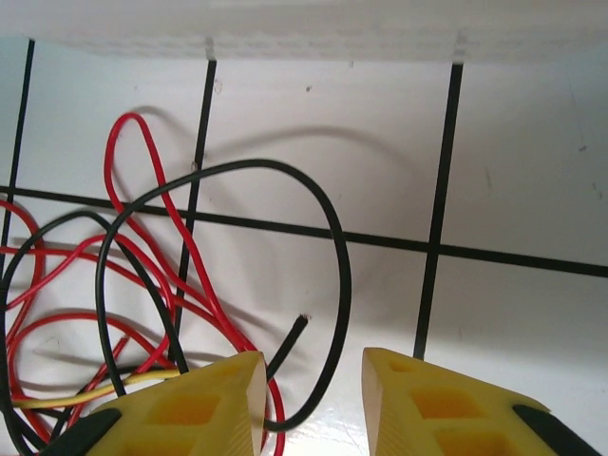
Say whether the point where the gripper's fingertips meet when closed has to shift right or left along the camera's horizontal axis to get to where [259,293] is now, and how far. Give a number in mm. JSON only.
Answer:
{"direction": "left", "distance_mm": 20}

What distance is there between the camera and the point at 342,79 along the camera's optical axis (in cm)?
14.8

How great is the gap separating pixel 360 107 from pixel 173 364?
5.10 inches

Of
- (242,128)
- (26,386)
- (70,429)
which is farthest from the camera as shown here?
(26,386)

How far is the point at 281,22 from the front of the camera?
14.7 centimetres

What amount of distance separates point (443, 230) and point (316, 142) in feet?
0.193

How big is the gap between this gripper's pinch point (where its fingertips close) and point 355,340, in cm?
5.4

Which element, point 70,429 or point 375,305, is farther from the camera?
point 375,305

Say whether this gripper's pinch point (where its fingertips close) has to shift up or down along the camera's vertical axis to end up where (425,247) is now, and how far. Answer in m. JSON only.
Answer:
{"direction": "up", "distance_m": 0.029}

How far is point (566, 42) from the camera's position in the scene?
128 mm

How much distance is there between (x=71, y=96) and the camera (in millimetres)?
177

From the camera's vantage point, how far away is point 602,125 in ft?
0.416

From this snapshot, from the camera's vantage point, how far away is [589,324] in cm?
12.6

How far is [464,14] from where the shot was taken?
13.1 cm

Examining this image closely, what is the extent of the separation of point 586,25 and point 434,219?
3.16 inches

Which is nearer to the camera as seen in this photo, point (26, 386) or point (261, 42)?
point (261, 42)

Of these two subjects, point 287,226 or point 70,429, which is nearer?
point 70,429

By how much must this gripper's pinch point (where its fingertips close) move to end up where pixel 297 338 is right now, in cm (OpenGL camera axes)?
(-0.4, -0.8, -5.5)

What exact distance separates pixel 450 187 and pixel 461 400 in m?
0.087

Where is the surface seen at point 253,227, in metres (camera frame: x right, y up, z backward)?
(-0.021, 0.002, -0.154)

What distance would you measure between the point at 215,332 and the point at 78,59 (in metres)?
0.144

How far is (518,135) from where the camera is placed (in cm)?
13.3

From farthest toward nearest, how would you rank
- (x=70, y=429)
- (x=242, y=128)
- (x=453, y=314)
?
(x=242, y=128), (x=453, y=314), (x=70, y=429)

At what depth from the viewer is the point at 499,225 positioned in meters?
0.133

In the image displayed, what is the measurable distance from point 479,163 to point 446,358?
0.235ft

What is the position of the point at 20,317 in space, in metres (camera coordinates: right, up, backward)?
(-0.135, -0.041, -0.176)

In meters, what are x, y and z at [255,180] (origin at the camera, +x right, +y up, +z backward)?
(-0.020, 0.021, -0.155)
